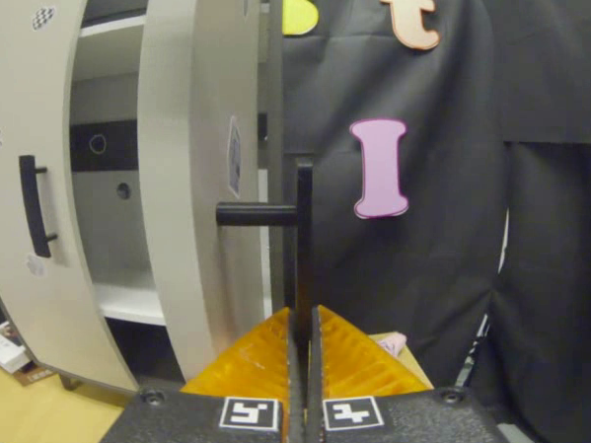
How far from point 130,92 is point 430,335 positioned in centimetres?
135.0

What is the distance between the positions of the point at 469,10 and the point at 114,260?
1.474m

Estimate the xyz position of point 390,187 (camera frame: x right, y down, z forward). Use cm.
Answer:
(28.4, -11.0, 90.9)

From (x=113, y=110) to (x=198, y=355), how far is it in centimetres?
70.5

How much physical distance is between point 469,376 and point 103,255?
62.40 inches

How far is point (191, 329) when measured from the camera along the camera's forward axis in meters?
0.102

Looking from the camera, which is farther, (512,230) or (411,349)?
(411,349)

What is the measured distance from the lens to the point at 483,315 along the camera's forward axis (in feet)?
3.519

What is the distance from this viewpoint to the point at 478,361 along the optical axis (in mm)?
1113

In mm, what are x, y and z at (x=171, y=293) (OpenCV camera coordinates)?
(-41, 28, 98)

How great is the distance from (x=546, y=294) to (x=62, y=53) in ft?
4.304

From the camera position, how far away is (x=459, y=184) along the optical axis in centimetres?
93.2

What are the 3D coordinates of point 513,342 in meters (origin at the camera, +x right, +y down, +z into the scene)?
(0.786, 0.533, 0.876)

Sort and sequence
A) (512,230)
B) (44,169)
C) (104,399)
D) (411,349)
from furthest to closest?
(411,349) > (512,230) > (104,399) > (44,169)

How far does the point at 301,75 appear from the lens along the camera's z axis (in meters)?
0.827

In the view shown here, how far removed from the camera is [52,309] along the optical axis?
38.0 centimetres

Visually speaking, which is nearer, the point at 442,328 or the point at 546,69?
the point at 546,69

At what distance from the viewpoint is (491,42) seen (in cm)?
79.5

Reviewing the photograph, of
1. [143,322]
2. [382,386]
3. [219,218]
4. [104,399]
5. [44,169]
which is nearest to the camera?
[382,386]

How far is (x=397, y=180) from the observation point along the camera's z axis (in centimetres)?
90.4

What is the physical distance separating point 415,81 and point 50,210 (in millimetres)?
986

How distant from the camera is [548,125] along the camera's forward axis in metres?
0.670
